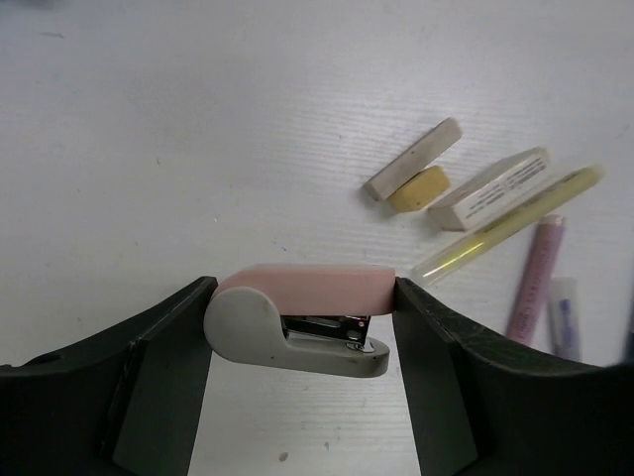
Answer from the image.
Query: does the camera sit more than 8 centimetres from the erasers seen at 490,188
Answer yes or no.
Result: yes
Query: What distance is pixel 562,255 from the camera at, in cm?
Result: Looks like 22.2 centimetres.
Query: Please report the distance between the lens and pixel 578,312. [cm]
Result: Pixel 578,312 sits about 22.1 centimetres away.
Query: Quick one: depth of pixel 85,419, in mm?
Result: About 63 millimetres from the camera.
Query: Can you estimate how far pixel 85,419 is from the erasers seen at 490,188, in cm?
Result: Roughly 18.2 centimetres in a straight line.
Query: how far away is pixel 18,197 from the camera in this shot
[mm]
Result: Approximately 199 millimetres.
